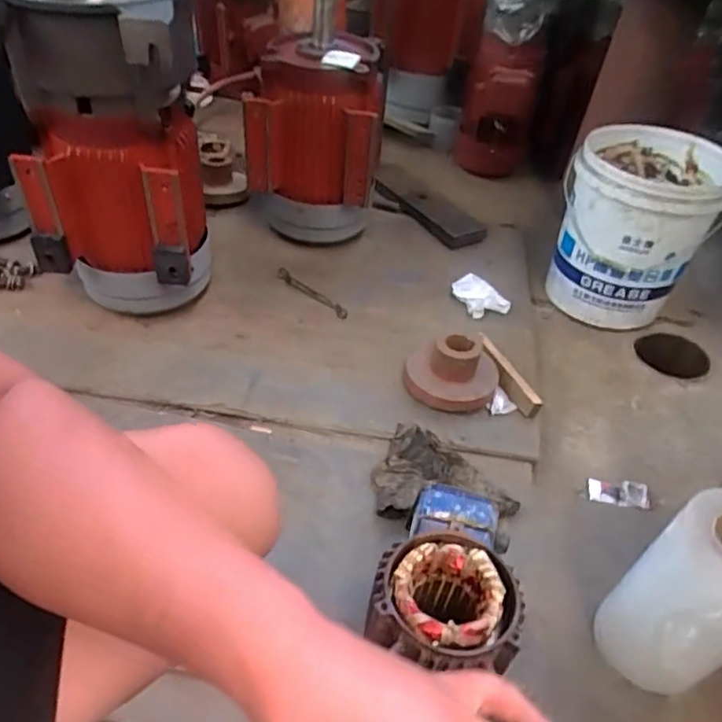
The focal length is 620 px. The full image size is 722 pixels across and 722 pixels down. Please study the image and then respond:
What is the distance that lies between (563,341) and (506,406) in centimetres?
19.7

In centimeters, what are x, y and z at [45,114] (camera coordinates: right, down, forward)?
(-49.3, -38.1, 97.7)

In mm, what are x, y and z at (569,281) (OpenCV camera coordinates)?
(425, -159, 1298)

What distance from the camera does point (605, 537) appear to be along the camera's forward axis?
93.7 centimetres

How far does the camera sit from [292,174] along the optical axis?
138.3 centimetres

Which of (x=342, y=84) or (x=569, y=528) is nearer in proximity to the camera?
(x=569, y=528)

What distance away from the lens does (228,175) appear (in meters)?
1.619

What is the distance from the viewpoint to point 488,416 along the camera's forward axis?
1.082 meters

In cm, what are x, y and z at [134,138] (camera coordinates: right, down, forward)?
(-35.9, -34.9, 99.4)

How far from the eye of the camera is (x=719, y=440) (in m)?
1.115

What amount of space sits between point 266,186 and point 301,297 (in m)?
0.307

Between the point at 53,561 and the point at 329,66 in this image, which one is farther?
the point at 329,66

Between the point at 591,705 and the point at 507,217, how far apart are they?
1.165 m

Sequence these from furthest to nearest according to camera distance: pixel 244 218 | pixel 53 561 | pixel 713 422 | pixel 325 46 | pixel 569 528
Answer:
pixel 244 218
pixel 325 46
pixel 713 422
pixel 569 528
pixel 53 561

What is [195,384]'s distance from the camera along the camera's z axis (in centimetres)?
113.7

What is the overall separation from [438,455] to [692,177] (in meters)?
0.775

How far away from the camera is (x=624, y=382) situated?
1191 mm

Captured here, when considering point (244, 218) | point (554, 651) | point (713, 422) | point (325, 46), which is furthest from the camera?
point (244, 218)

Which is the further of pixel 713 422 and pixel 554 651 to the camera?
pixel 713 422

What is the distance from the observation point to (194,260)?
47.98 inches

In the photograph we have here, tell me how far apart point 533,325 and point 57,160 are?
3.066ft

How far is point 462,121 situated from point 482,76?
200 millimetres

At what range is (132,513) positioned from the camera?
1.069 ft
